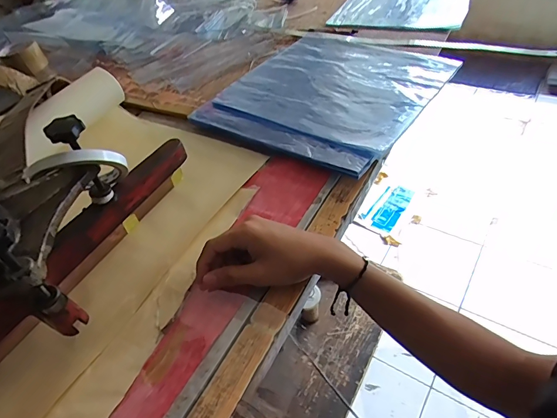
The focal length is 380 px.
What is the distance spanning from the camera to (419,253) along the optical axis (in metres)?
1.411

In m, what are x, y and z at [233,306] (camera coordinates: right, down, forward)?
(-0.046, 0.101, 0.395)

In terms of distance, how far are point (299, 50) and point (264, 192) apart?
1.149ft

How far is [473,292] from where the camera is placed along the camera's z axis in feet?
4.247

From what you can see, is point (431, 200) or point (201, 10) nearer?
point (201, 10)

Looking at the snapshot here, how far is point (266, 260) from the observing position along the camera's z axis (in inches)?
14.81

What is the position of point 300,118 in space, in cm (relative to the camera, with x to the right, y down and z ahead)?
(3.3, -13.4, 56.0)

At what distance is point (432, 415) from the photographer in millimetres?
1038

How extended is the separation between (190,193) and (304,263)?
21.9 centimetres

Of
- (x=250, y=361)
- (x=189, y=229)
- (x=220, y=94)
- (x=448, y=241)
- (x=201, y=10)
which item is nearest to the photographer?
(x=250, y=361)

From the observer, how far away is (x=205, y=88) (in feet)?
2.287

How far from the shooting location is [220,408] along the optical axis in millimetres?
331

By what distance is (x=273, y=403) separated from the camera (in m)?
1.098

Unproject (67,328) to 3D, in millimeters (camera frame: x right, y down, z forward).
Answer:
(-196, 111, 353)

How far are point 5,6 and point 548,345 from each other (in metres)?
2.135

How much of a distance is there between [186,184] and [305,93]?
24.1 centimetres

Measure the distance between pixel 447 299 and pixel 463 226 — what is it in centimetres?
30.4

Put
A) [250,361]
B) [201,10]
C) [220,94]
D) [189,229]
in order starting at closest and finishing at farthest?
[250,361] < [189,229] < [220,94] < [201,10]

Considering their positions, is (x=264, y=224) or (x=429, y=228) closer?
(x=264, y=224)

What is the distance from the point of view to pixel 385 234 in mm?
1469

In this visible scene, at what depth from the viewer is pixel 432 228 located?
1459 mm

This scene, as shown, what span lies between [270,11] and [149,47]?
0.975ft
